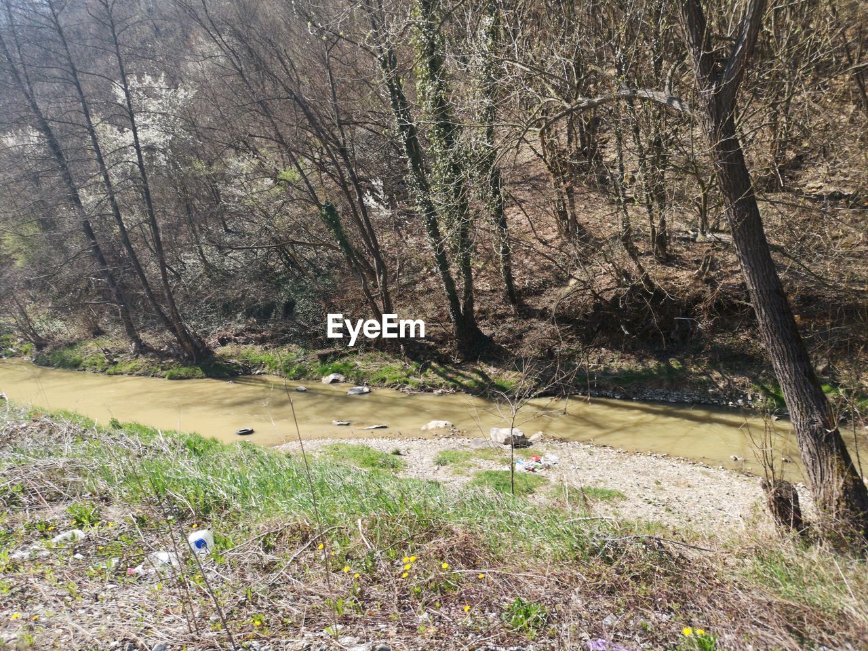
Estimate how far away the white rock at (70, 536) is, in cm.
440.2
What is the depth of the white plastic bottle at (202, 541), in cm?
415.2
